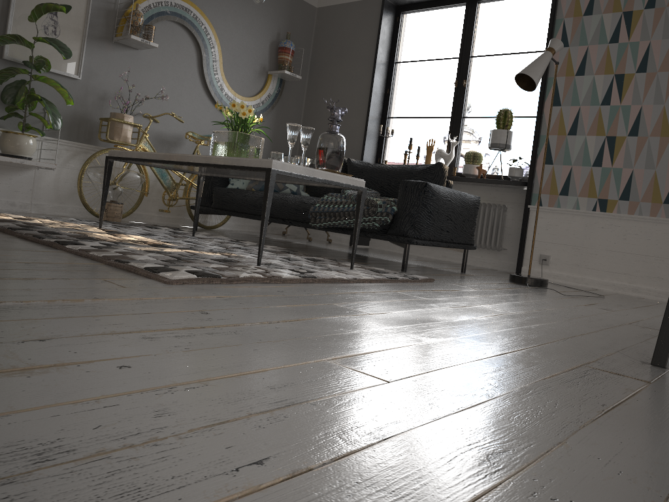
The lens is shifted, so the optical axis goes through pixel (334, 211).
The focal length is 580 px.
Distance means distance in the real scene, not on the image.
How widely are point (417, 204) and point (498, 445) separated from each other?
9.34 ft

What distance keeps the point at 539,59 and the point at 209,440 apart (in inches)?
149

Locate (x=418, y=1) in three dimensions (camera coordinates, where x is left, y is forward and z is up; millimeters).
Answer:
(-862, 5938, 2155)

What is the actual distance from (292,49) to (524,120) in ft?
110

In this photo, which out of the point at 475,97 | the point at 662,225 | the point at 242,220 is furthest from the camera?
the point at 475,97

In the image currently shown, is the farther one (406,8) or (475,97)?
(475,97)

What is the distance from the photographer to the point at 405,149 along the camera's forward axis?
42.6 metres

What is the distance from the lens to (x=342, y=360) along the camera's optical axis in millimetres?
1201

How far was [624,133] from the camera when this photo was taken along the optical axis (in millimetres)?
4434

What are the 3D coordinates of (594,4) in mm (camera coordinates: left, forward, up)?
(-2096, 4665, 1666)

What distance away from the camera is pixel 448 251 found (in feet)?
18.4

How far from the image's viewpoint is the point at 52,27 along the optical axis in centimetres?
440

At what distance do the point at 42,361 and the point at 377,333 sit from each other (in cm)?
84

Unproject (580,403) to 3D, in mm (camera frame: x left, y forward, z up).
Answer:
(-471, 1108, -368)

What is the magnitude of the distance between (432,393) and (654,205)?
3.90 meters

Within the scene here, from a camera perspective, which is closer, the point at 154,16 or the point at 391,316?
the point at 391,316

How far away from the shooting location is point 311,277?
245 cm

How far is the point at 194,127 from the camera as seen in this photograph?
550 centimetres

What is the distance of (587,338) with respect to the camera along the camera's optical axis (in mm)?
1925

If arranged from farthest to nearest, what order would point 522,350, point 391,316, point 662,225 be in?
1. point 662,225
2. point 391,316
3. point 522,350

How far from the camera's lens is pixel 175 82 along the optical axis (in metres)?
5.29

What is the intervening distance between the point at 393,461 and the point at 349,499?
0.40ft

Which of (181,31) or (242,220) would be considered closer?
(181,31)
